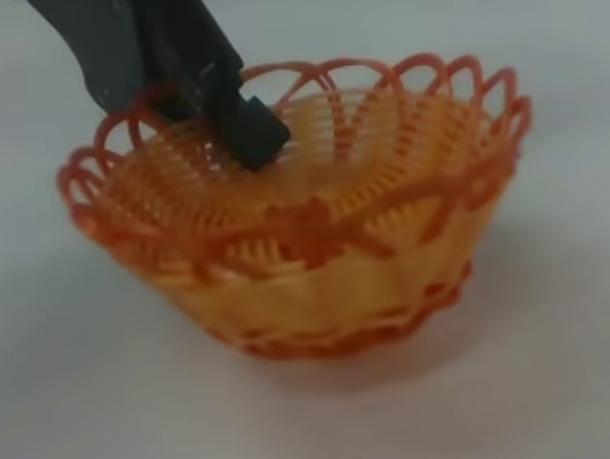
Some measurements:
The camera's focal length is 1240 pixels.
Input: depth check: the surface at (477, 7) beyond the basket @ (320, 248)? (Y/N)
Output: Y.
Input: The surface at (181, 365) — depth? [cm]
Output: 37 centimeters.
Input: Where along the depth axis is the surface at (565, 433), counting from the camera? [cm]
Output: 31 centimeters.
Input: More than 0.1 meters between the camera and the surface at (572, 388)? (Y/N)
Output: Y.
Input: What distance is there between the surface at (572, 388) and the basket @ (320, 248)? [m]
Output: 0.08 meters.
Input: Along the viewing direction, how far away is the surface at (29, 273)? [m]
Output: 0.44 meters.
